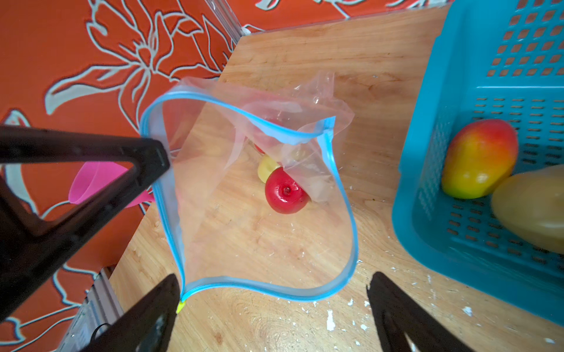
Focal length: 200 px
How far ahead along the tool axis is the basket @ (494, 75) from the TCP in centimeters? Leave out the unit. 19.2
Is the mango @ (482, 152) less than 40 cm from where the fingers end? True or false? True.
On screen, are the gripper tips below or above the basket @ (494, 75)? Below.
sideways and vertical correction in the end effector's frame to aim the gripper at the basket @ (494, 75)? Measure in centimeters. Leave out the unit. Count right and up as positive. (26.4, 7.6)
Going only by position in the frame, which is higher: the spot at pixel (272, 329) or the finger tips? The finger tips.
